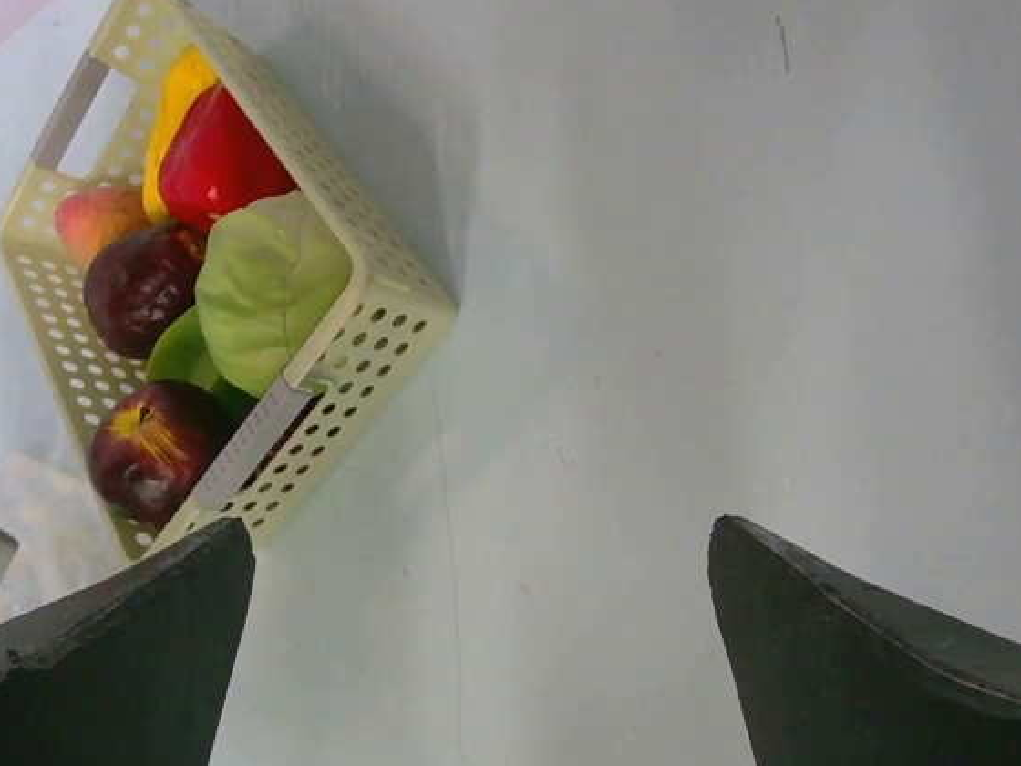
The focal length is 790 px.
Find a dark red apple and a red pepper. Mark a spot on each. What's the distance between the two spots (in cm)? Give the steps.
Dark red apple: at (161, 434), depth ~ 37.6 cm
Red pepper: at (221, 168), depth ~ 41.7 cm
Difference across the image ~ 14.3 cm
Depth difference = 41.7 - 37.6 = 4.1 cm
Total distance = sqrt(difference across the image**2 + depth difference**2) = sqrt(14.3**2 + 4.1**2) = 14.9 cm
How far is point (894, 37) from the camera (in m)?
0.292
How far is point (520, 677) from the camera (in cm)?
35.6
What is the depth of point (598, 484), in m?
0.343
